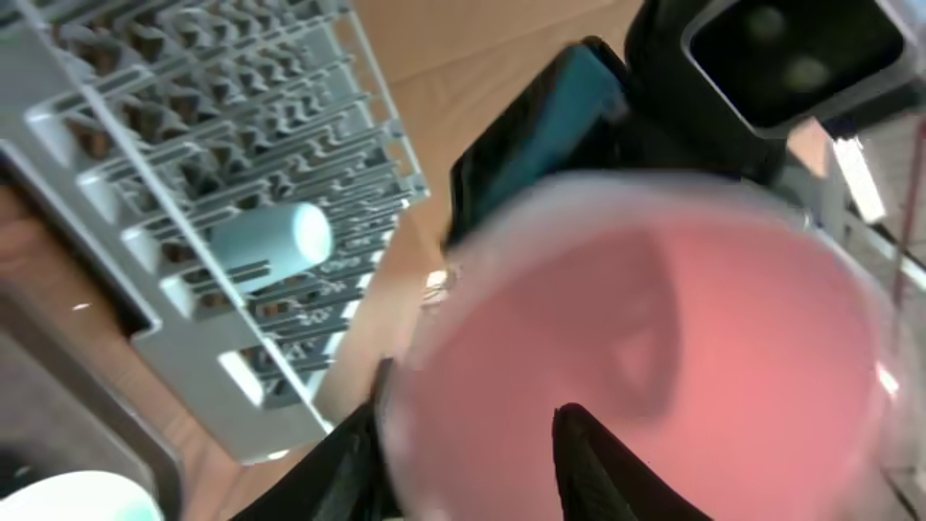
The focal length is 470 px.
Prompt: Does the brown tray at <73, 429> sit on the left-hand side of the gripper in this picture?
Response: Yes.

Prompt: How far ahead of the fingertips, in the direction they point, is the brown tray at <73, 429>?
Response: About 0.146 m.

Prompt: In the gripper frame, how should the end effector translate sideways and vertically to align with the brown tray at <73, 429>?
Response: 0.249 m left / 0.153 m down.

